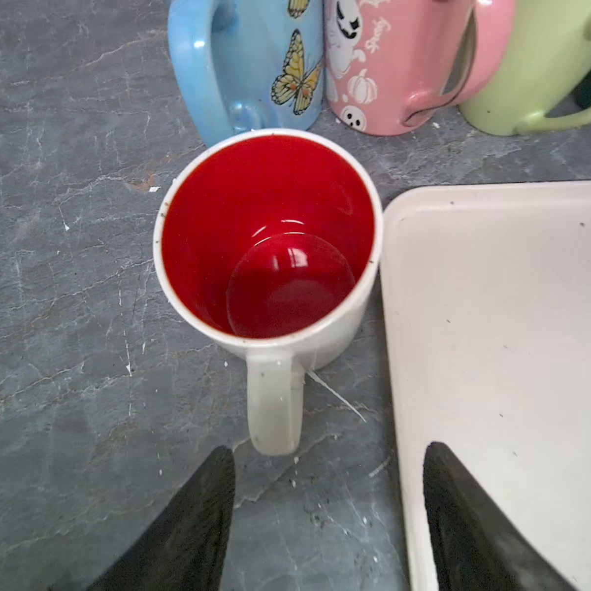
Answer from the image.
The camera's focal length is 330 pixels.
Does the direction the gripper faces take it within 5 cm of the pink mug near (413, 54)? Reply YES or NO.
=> NO.
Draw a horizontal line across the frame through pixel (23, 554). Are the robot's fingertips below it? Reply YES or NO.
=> NO.
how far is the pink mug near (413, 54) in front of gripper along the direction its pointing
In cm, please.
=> 15 cm.
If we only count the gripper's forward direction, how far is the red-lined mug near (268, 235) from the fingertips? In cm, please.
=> 11 cm.
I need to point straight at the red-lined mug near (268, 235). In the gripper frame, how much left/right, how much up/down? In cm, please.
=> Left 3 cm, up 3 cm.
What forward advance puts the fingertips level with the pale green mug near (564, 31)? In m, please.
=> 0.14 m.
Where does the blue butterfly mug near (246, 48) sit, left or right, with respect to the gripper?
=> Left.
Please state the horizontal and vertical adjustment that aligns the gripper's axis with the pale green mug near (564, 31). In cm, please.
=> Right 12 cm, up 12 cm.
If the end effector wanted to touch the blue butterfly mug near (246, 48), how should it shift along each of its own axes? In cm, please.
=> Left 4 cm, up 11 cm, forward 14 cm.
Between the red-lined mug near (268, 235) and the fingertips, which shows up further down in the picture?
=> The fingertips.
